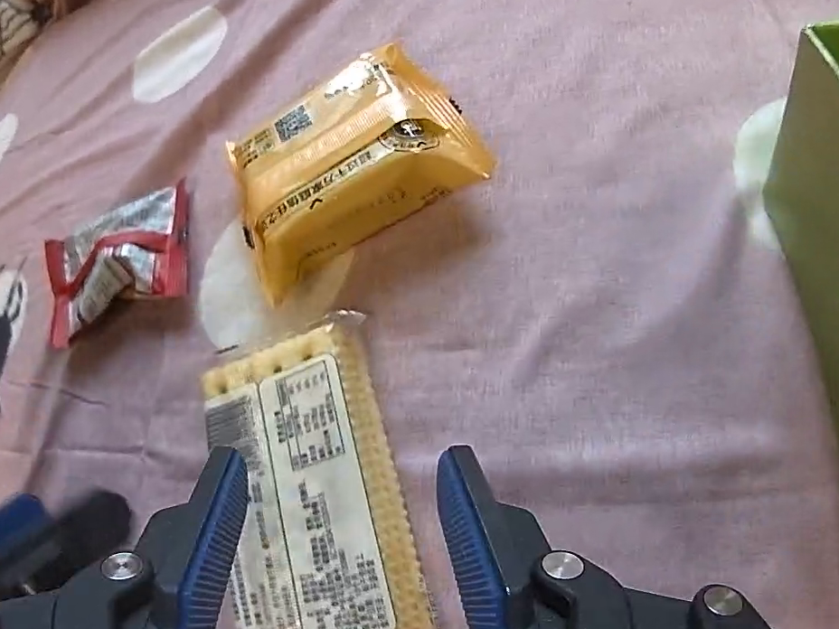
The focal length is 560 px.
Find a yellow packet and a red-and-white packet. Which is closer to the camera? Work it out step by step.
Yellow packet: pixel (349, 169), depth ≈ 17.2 cm
Red-and-white packet: pixel (118, 259), depth ≈ 21.9 cm
Depths: 17.2 < 21.9
Closer: yellow packet
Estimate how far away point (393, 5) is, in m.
0.23
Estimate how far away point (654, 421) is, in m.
0.13
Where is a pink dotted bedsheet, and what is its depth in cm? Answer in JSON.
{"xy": [620, 239], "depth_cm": 15.4}
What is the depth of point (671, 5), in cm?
17.2
